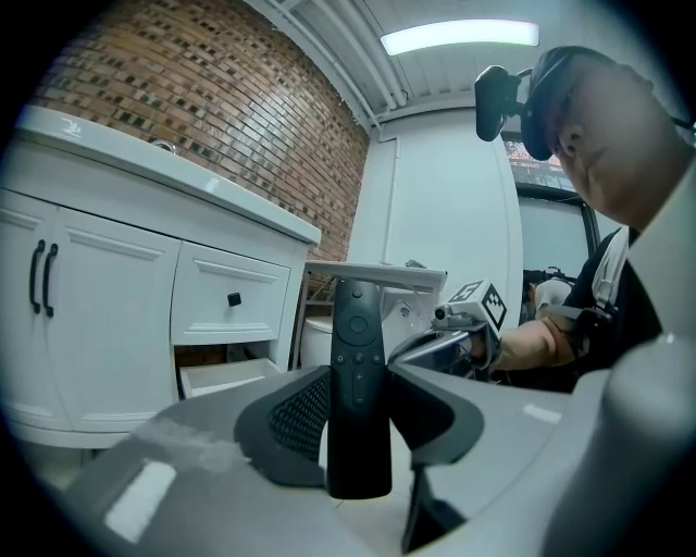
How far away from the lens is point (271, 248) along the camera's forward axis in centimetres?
42.2

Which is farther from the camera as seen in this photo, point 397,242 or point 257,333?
point 397,242

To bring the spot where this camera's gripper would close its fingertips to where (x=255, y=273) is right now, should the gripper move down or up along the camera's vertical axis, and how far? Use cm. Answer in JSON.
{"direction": "up", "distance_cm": 7.1}

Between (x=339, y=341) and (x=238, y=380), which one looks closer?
(x=339, y=341)

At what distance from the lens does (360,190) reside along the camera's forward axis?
1.673 meters

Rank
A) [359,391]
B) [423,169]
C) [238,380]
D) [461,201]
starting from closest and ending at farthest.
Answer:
[359,391] < [238,380] < [461,201] < [423,169]

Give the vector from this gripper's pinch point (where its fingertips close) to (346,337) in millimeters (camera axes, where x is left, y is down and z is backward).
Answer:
(12, -11, -7)

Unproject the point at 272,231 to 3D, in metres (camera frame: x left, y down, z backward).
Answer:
(0.216, -0.135, -0.412)

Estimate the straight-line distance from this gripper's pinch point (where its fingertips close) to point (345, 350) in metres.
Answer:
0.013

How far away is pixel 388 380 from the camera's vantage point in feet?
0.332

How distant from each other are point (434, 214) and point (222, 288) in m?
1.453

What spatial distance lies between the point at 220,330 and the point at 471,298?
49.9 cm

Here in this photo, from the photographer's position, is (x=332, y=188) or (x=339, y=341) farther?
(x=332, y=188)

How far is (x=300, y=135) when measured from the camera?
914 mm

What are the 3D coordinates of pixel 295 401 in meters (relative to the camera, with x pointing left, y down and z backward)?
(0.028, 0.059, -0.067)

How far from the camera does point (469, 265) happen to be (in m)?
1.037

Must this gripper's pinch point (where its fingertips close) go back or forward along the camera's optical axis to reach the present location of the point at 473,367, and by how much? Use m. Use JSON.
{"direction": "forward", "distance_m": 0.069}

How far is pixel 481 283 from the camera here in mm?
208

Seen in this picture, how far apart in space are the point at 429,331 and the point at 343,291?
177 mm

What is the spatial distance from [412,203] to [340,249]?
0.775m

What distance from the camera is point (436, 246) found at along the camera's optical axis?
3.886 ft

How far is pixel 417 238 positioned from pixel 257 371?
4.398 ft

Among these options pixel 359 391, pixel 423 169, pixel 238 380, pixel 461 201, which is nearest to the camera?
pixel 359 391

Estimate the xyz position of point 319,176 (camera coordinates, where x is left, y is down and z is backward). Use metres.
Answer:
(0.253, -0.804, -1.134)

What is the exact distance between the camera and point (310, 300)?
105.8 cm

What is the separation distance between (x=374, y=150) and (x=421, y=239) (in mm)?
1373

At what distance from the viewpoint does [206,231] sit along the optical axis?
275 mm
